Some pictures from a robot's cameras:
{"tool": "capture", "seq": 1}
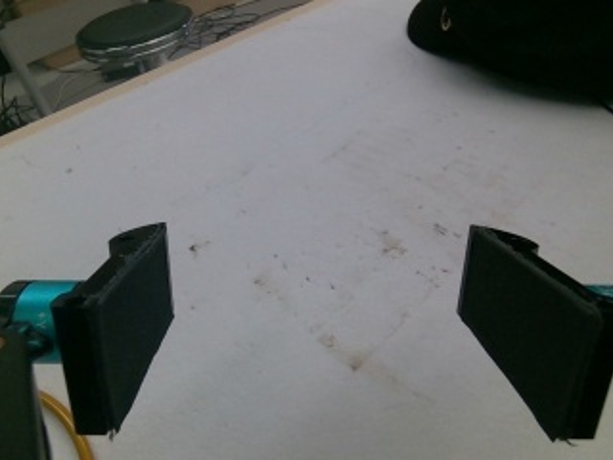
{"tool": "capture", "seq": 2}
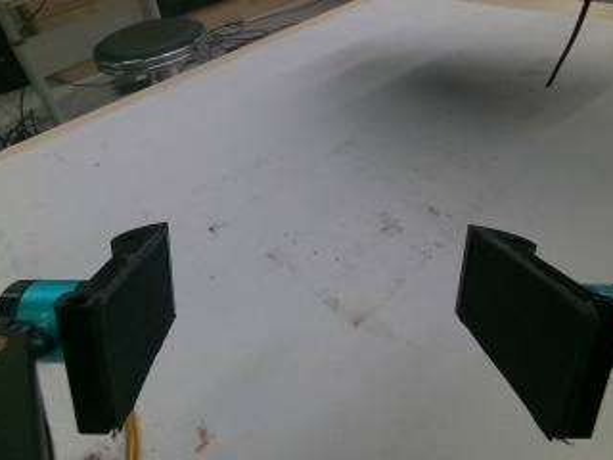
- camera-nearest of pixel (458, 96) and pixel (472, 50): pixel (458, 96)
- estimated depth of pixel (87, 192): 0.33 m
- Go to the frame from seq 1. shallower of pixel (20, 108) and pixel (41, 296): pixel (41, 296)
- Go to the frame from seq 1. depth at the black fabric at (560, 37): 0.32 m
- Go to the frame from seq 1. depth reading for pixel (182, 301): 0.22 m
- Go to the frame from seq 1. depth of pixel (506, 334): 0.09 m
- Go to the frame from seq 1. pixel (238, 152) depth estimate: 0.32 m
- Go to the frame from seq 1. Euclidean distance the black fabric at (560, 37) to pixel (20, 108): 2.09 m
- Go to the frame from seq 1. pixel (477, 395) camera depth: 0.18 m
